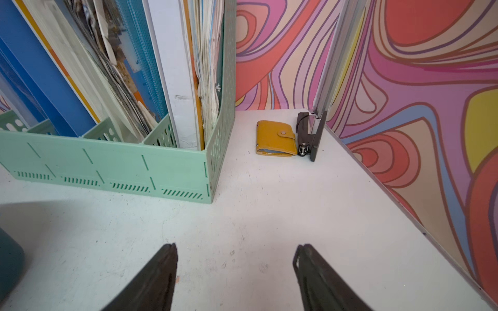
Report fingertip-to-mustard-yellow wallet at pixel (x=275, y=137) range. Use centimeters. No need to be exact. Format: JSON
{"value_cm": 30}
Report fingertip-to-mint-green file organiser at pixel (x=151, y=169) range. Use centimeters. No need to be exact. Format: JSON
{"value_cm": 19}
